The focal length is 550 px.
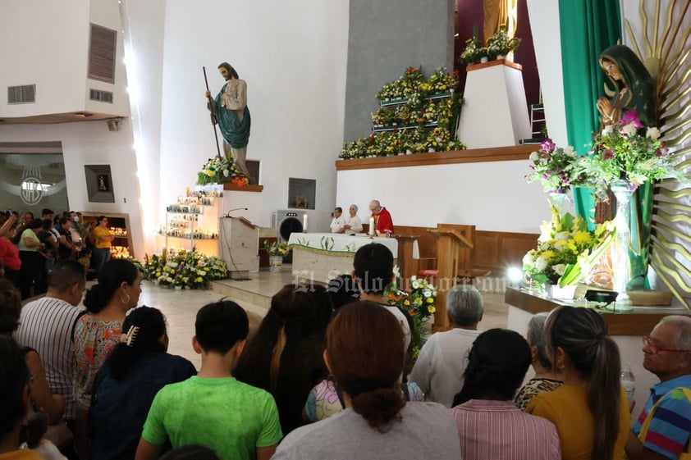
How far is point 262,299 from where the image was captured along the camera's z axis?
8.01 m

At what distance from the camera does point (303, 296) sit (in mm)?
2158

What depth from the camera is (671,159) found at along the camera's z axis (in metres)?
3.80

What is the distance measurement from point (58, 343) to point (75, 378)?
185 mm

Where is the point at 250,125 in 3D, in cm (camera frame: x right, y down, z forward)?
(-206, -226, 1196)

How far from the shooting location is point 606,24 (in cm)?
466

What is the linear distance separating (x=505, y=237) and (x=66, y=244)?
7267mm

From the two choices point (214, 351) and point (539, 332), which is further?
point (539, 332)

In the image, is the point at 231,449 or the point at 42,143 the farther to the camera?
the point at 42,143

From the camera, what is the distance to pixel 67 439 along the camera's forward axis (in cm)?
229

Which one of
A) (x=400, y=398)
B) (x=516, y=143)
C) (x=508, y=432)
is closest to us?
(x=400, y=398)

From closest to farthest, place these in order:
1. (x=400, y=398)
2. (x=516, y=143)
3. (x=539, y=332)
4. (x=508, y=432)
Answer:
(x=400, y=398)
(x=508, y=432)
(x=539, y=332)
(x=516, y=143)

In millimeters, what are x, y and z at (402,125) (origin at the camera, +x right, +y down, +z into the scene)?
(1298, -2391, 12531)

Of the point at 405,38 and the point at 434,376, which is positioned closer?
the point at 434,376

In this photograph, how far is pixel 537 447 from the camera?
1535mm

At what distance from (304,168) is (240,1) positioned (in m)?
4.04

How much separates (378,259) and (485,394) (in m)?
1.18

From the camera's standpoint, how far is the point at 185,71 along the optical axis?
39.2ft

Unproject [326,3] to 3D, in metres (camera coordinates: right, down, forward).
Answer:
(-0.48, -5.65, 13.73)

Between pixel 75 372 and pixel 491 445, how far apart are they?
190 cm

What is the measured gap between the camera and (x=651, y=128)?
3.77 m

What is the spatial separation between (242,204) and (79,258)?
2.97m

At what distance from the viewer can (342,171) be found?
13.4m
